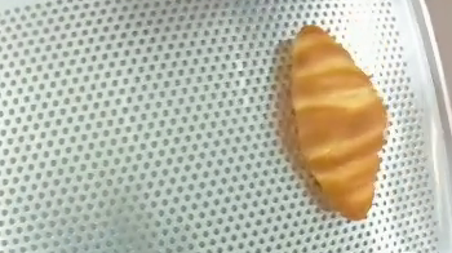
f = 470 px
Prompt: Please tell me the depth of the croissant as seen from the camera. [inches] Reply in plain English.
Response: I'd estimate 12 in.

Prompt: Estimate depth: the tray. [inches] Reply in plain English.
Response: 13 in from the camera.

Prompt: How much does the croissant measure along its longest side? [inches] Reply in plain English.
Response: 5 in, roughly.

